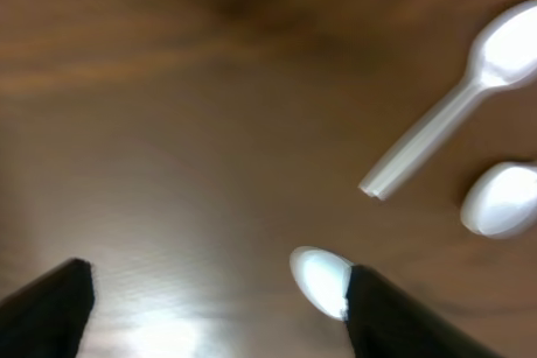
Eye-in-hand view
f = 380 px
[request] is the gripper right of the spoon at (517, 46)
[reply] no
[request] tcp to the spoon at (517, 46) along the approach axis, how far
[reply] 0.192 metres
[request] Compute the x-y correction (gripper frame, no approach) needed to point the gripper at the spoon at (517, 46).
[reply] 0.203 metres right; 0.032 metres up
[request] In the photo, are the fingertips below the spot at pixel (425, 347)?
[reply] no
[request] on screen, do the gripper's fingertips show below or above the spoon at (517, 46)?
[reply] below
